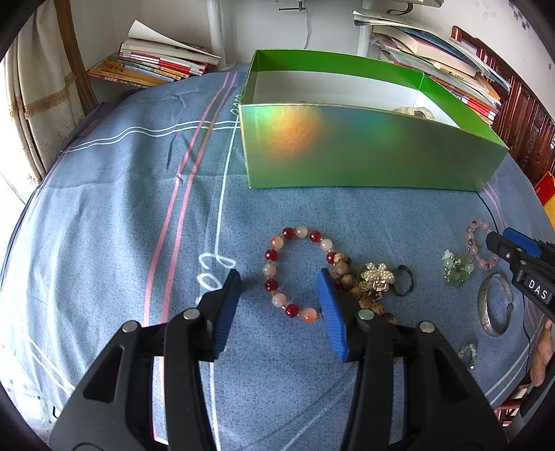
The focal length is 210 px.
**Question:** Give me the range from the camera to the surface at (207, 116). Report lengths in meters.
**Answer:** The depth is 0.247 meters.

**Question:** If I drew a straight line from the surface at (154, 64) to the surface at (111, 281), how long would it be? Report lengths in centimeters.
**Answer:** It comes to 43.3 centimeters.

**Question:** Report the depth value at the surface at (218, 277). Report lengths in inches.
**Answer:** Approximately 5.1 inches.

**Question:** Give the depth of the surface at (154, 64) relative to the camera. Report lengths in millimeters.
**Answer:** 300 millimeters or so.

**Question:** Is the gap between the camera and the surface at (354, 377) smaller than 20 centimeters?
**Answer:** yes

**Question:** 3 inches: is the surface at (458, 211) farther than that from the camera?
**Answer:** yes

